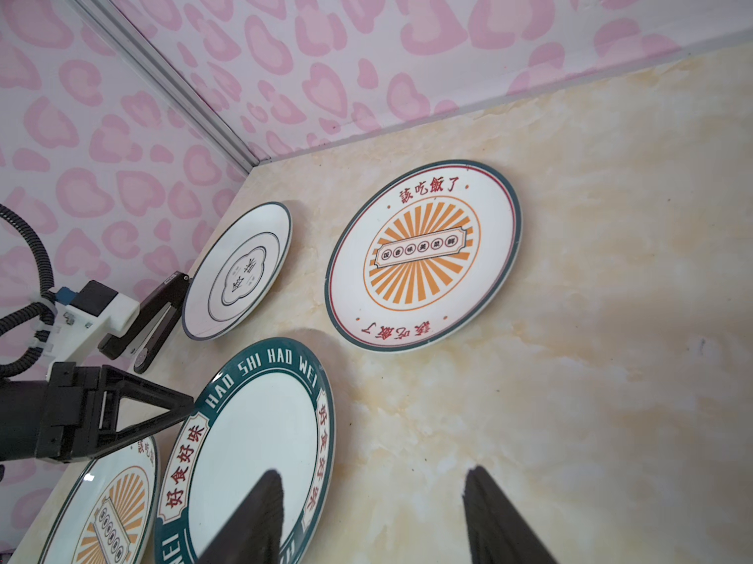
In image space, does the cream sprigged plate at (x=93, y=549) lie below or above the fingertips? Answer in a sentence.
The cream sprigged plate at (x=93, y=549) appears below the fingertips in the camera image.

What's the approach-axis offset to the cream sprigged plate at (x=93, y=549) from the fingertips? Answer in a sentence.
Depth-wise, along the approach, the cream sprigged plate at (x=93, y=549) lies in front of the fingers by 14.2 cm.

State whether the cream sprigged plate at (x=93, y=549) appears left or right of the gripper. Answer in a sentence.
To line up with the cream sprigged plate at (x=93, y=549), the gripper must shift left.

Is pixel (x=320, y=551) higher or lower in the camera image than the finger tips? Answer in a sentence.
In the camera image, pixel (x=320, y=551) appears lower than the finger tips.

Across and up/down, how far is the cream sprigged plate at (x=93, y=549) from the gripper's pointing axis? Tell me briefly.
Move the gripper 28.8 cm left and 29.0 cm down.

